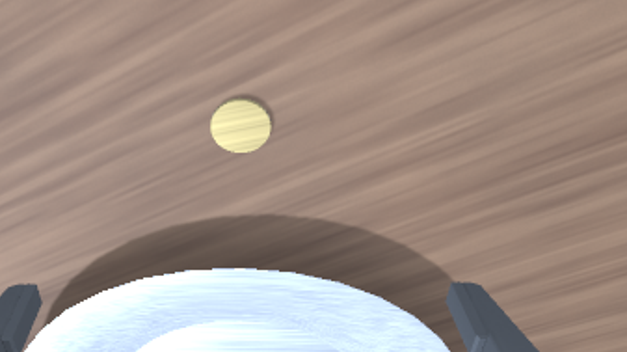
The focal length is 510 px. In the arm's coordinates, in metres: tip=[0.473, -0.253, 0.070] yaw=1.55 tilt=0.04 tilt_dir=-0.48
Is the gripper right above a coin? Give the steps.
Coin: pixel (240, 125)
Going straight down, the gripper lands at: (246, 111)
Error right in the image ≈ -0.002 m
Error up in the image ≈ -0.006 m
Image right, in the arm's axes = (cos(yaw), sin(yaw)) = (cos(1.55), sin(1.55)) = (0.021, 1.000)
Image up, in the arm's axes = (-sin(yaw), cos(yaw)) = (-1.000, 0.021)
Move = error right × image right + error up × image up = -0.002 × (0.021, 1.000) + (-0.006) × (-1.000, 0.021) = (0.006, -0.002) m
New position = tip + move = (0.473, -0.253) + (0.006, -0.002) = (0.479, -0.255) m
Length of the move = √(0.006² + (-0.002)²) = 0.006 m
Lined up (within 0.02 m)? 0.006 < 0.02, so yes
